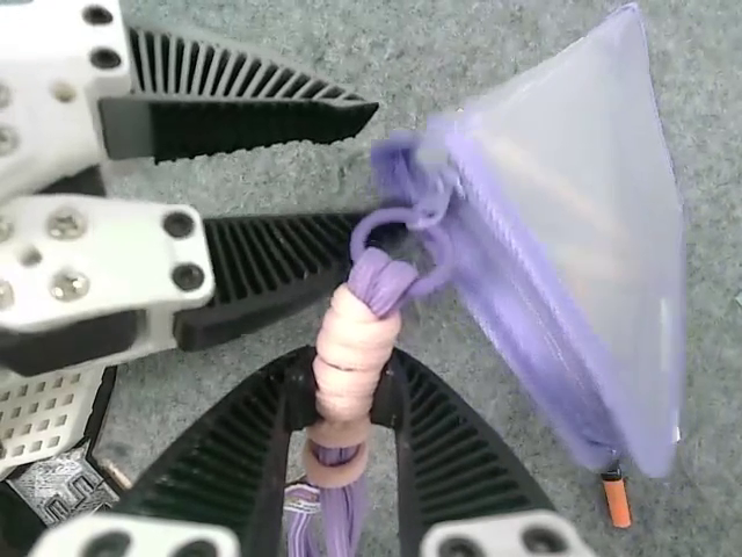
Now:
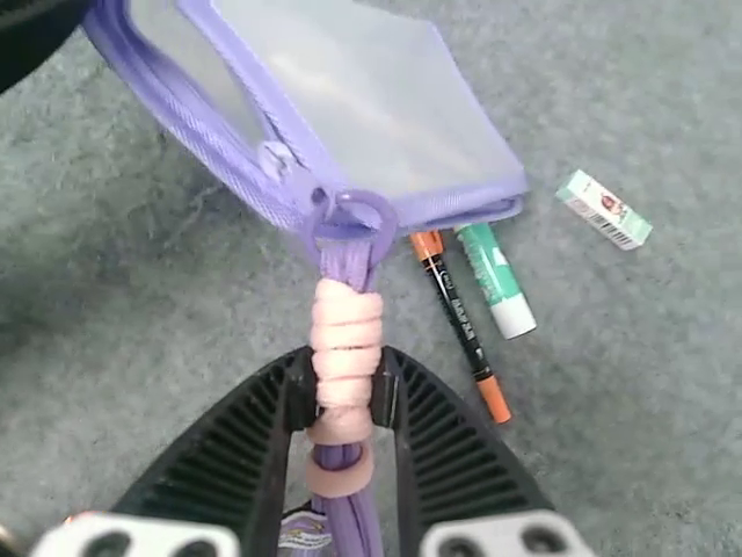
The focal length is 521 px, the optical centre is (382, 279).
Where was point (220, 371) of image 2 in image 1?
hidden
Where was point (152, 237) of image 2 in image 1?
hidden
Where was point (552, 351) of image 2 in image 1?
[690, 466]
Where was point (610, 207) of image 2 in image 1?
out of view
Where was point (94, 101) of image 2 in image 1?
hidden
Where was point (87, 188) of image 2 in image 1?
[266, 212]
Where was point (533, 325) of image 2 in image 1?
[678, 439]
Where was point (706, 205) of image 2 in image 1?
out of view
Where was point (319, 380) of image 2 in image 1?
moved
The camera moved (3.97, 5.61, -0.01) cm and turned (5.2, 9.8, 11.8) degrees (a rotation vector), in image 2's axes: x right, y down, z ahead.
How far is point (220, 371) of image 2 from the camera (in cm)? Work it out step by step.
Match in image 1: hidden, so can't triangulate
Depth ~ 27.2 cm
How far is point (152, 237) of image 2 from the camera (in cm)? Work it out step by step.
Match in image 1: hidden, so can't triangulate
Depth ~ 28.1 cm
